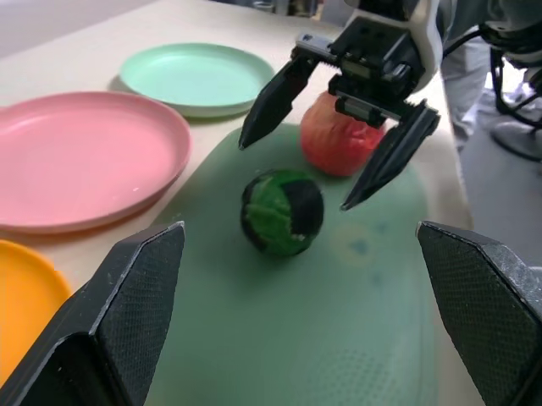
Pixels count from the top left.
Can the camera see the dark green faceted ball right now?
yep
Locate the wrinkled pink-red peach with one point.
(342, 144)
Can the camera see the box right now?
nope
does the camera sit more than 2 inches from the spot at (176, 225)
yep
Length of the straight line joining the spot at (389, 313) and the spot at (304, 223)?
3 inches
